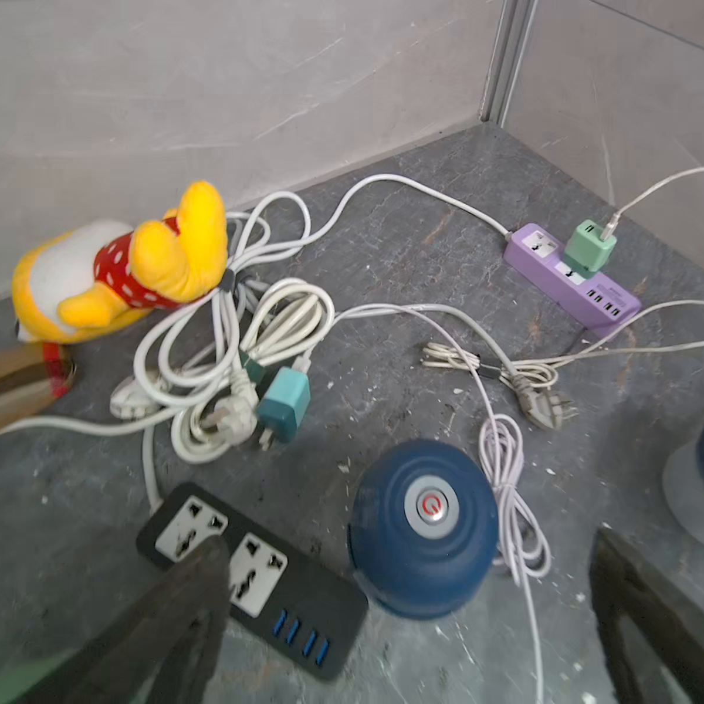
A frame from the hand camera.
To line the gripper up with the dark blue cordless meat grinder near [422, 528], it needs to move 0.7 cm to the right.
The horizontal offset in the image from the tool tip to the black power strip near [250, 579] is 10.2 cm to the left.
In the wrist camera image, pointing straight at the black power strip near [250, 579] requires the gripper to move down.
Projected onto the approach axis, the distance from the fingertips to the dark blue cordless meat grinder near [422, 528] comes to 7.7 cm.
